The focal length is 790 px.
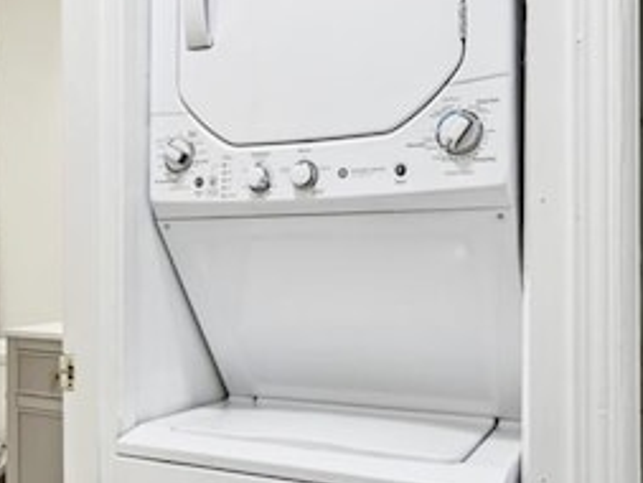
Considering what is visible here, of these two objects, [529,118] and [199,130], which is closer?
[529,118]

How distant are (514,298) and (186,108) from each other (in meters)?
0.65

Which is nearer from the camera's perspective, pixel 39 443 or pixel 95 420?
pixel 95 420

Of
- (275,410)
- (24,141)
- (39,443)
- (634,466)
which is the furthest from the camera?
(24,141)

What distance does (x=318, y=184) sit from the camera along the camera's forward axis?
1.30 metres

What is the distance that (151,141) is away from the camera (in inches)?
57.3

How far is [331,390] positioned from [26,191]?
207 centimetres

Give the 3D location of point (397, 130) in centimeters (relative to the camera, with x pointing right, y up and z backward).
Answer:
(11, 17, -125)

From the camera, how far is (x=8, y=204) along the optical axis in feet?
10.4

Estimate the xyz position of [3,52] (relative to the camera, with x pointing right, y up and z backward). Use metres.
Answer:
(-1.32, 0.79, -3.14)

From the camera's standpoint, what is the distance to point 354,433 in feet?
4.41

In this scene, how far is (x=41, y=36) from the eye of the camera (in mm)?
3051

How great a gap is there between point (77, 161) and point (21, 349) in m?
1.23

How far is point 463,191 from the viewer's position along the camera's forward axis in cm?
120

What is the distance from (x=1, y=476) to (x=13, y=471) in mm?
289

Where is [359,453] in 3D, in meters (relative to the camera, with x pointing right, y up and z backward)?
(0.05, -0.33, -1.23)

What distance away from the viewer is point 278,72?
134 cm

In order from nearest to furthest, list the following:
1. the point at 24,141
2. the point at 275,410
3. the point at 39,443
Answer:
1. the point at 275,410
2. the point at 39,443
3. the point at 24,141

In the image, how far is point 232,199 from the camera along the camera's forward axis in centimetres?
136

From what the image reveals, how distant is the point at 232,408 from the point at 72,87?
0.69 metres

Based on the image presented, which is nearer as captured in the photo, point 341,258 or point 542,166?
point 542,166

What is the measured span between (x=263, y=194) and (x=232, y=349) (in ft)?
1.26

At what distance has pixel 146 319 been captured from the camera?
1430 millimetres
